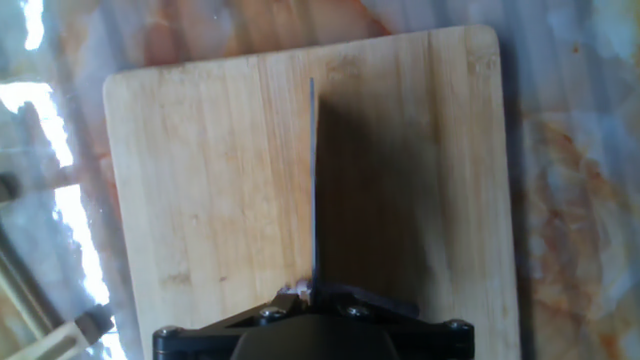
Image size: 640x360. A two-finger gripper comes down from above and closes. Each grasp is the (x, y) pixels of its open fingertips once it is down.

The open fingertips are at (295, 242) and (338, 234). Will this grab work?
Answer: Yes

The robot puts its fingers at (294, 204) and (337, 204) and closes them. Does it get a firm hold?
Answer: Yes

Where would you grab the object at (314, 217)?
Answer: [[312, 272], [318, 161]]

